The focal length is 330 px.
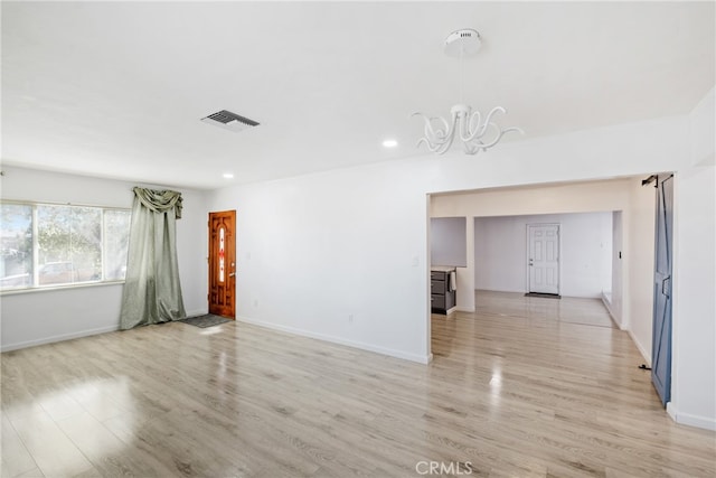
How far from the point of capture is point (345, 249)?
4719 millimetres

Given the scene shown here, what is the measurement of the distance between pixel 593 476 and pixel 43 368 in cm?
551

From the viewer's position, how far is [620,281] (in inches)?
230

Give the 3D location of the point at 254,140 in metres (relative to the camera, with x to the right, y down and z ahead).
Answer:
(-1.07, -1.02, 3.36)

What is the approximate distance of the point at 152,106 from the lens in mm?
2504

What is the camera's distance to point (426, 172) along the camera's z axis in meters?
4.02

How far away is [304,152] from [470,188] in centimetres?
197

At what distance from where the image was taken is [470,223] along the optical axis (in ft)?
22.8

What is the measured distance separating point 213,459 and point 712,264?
158 inches

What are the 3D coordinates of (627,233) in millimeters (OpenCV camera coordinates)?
(4546, -95, 5504)

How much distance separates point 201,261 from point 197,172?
250 cm

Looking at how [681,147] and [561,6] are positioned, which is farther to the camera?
[681,147]

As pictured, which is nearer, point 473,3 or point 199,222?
point 473,3

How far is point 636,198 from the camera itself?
5.04m

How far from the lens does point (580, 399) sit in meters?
3.07

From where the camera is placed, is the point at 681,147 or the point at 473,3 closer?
the point at 473,3

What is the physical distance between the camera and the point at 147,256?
5.75 m

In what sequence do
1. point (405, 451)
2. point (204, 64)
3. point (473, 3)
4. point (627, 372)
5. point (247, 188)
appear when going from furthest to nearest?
point (247, 188)
point (627, 372)
point (405, 451)
point (204, 64)
point (473, 3)

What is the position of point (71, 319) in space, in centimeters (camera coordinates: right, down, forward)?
(-440, 123, 499)

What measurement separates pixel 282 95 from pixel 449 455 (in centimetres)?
280

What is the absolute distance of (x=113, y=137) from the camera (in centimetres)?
321

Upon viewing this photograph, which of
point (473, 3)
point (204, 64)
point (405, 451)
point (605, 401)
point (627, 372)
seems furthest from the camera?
point (627, 372)

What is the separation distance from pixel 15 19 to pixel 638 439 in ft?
15.0
